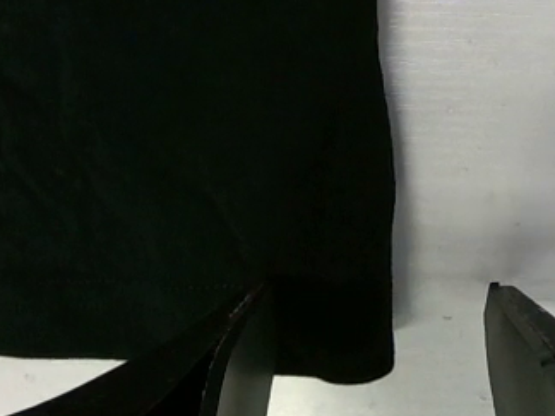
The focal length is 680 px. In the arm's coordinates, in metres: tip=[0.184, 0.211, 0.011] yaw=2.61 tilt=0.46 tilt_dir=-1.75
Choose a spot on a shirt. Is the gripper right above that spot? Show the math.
Shirt: pixel (129, 74)
Where the gripper would land: (384, 282)
Offset right in the image ≈ -0.056 m
Offset up in the image ≈ 0.047 m
Image right, in the arm's axes = (cos(yaw), sin(yaw)) = (cos(2.61), sin(2.61)) = (-0.862, 0.507)
Image up, in the arm's axes = (-sin(yaw), cos(yaw)) = (-0.507, -0.862)
Move = offset right × image right + offset up × image up = -0.056 × (-0.862, 0.507) + 0.047 × (-0.507, -0.862) = (0.024, -0.069) m
Target = tip + move = (0.184, 0.211) + (0.024, -0.069) = (0.208, 0.142) m
Distance to move = √(0.024² + (-0.069)²) = 0.073 m
Lined up (within 0.02 m)? 0.073 ≥ 0.02, so no
